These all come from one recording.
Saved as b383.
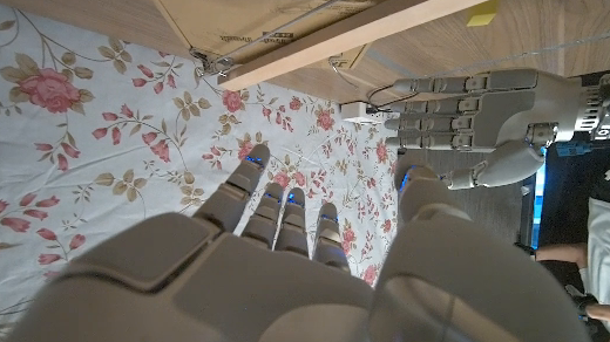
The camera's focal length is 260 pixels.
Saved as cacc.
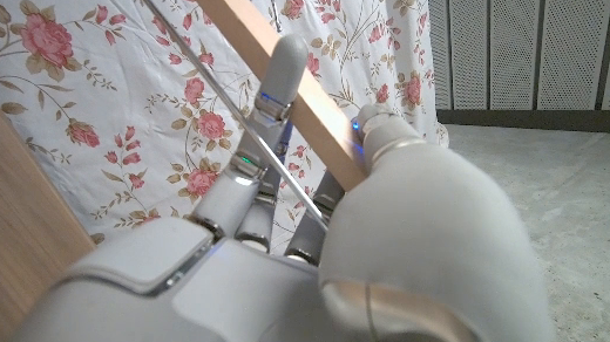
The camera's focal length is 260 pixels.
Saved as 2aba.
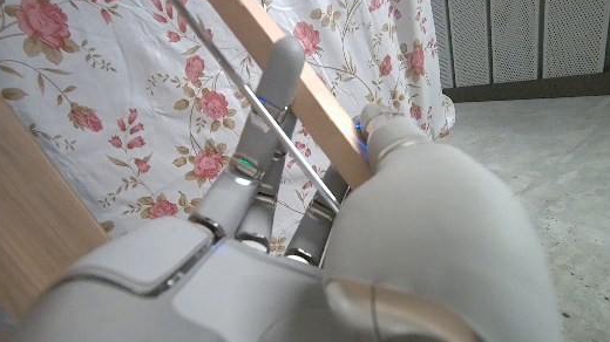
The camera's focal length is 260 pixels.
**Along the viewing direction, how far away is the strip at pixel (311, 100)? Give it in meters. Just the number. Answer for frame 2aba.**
0.121

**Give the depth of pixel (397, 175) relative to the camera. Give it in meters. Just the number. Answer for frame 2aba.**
0.068

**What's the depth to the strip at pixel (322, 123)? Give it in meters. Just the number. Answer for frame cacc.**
0.120

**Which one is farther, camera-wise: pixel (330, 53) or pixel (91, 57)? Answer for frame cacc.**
pixel (330, 53)

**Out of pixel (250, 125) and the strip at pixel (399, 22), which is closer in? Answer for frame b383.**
strip at pixel (399, 22)

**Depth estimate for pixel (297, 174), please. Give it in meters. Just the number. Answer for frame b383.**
0.723

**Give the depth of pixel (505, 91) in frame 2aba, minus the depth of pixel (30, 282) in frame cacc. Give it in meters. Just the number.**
0.978

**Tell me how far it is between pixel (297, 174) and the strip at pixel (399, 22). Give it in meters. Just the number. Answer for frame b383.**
0.522

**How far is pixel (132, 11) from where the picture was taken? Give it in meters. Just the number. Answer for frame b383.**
0.372

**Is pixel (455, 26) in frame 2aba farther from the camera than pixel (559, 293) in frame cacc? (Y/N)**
Y

